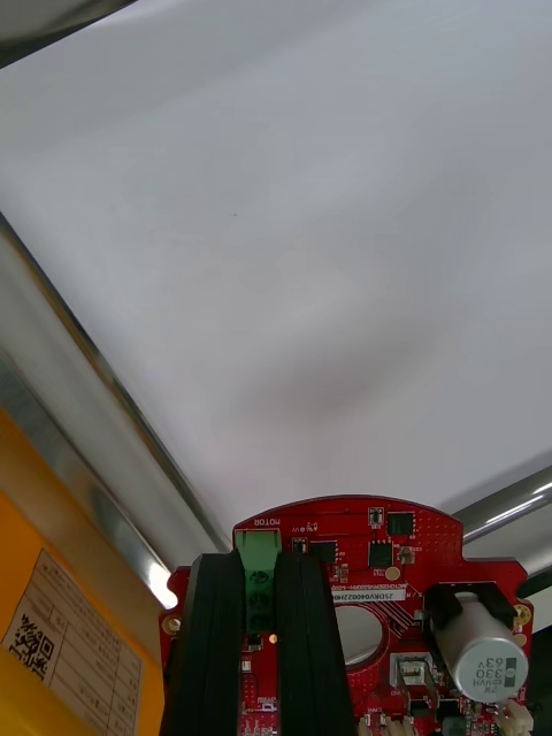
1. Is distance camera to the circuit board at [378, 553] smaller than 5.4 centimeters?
no
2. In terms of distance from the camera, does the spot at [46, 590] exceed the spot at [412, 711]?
yes
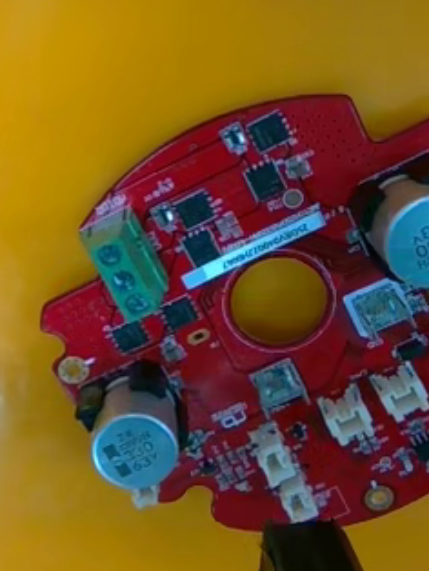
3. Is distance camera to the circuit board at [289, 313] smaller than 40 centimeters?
yes
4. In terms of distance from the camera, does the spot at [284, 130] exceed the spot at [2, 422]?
no
